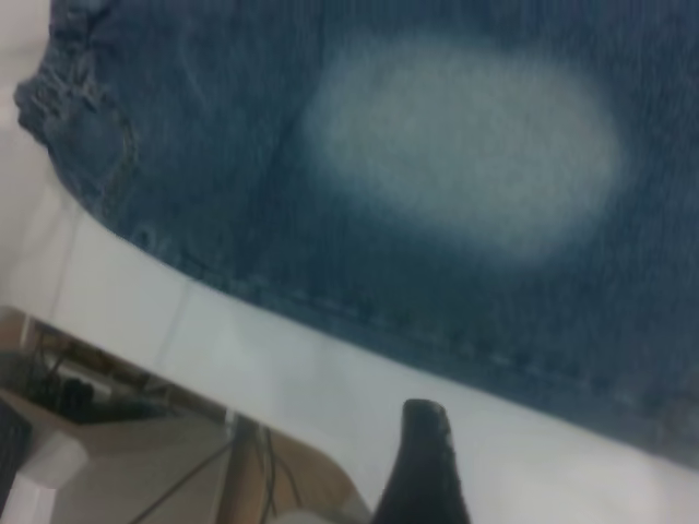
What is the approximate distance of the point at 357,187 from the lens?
37.8 cm

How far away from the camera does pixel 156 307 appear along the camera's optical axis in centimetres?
45.2

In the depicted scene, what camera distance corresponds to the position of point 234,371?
0.409m

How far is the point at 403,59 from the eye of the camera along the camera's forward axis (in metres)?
0.375

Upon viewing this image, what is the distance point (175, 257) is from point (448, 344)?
0.655 ft

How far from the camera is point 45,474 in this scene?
100.8 cm

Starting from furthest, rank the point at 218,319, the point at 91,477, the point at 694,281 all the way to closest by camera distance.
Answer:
the point at 91,477 → the point at 218,319 → the point at 694,281

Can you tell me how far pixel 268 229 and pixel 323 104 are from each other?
82 millimetres

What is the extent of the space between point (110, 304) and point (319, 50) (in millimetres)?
231

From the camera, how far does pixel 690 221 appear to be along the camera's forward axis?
291 millimetres

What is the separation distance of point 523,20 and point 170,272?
26.8cm

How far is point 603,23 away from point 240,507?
119.3 centimetres

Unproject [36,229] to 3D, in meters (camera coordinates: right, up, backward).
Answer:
(-0.244, 0.030, -0.532)

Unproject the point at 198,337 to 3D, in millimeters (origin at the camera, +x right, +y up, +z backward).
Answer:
(-94, -45, -429)

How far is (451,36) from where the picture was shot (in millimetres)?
363

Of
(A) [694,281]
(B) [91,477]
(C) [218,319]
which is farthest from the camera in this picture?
(B) [91,477]

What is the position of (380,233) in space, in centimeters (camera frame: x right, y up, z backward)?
(2.1, 1.9, -36.7)

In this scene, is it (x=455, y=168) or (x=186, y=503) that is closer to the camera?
(x=455, y=168)

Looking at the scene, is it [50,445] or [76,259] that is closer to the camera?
[76,259]

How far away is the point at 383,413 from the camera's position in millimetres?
352

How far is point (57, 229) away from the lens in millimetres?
519

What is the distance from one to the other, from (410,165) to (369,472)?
0.547ft

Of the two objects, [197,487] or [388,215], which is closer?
[388,215]
